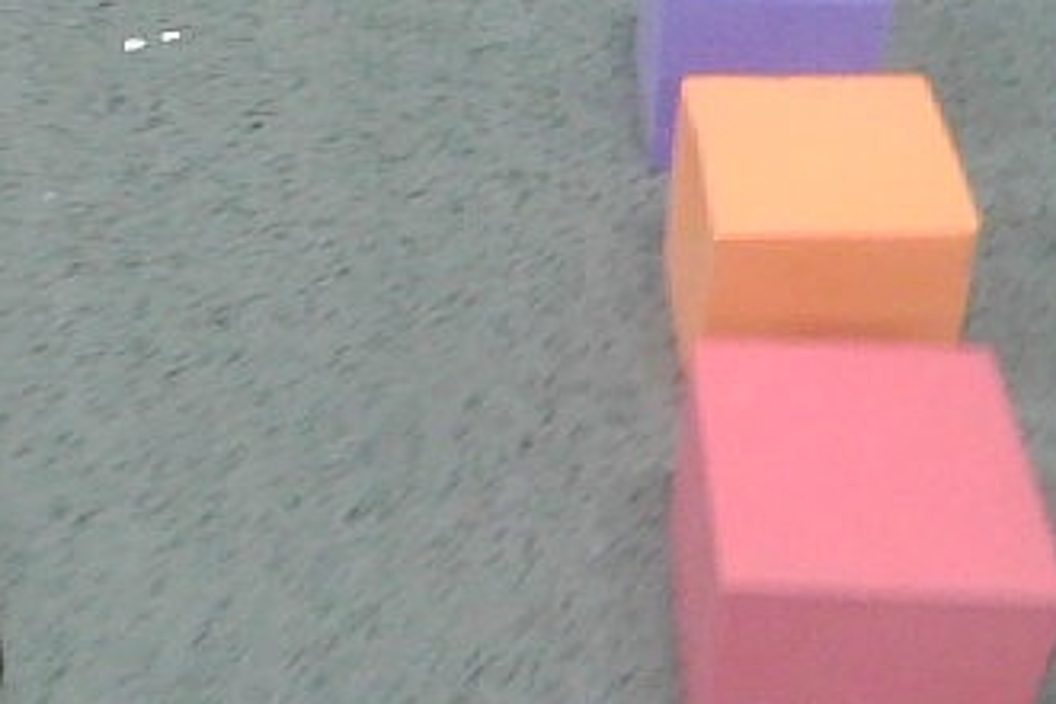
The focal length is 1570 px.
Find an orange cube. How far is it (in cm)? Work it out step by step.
Position in the image: (824, 206)
Opposite edges: (669, 217), (976, 212)
Size in pixels = √((976 - 669)² + (217 - 212)²) = 307 px
Real size ≈ 7.3 cm
Distance = focal length · real size / size in pixels = 1570 · 7.3 / 307 = 37.3 cm
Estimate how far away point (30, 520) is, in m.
0.346
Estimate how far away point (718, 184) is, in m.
0.347
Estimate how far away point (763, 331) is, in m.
0.350
